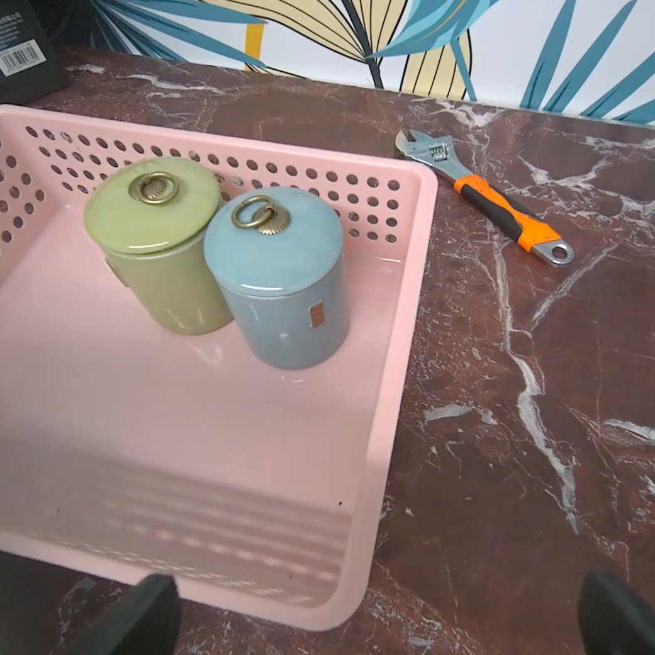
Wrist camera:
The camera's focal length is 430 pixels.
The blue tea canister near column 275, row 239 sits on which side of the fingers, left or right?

left

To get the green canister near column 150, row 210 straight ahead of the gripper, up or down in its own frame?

up

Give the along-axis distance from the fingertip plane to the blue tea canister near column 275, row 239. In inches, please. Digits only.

6.8

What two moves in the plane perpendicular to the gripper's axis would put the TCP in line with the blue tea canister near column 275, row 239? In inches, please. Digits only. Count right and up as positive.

-2.3, 1.4

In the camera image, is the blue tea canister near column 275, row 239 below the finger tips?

no

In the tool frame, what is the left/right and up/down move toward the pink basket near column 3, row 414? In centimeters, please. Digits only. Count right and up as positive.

-25.3, -7.5

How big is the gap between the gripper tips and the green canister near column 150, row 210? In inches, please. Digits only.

9.3

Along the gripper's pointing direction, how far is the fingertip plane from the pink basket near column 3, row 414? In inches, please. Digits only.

6.8

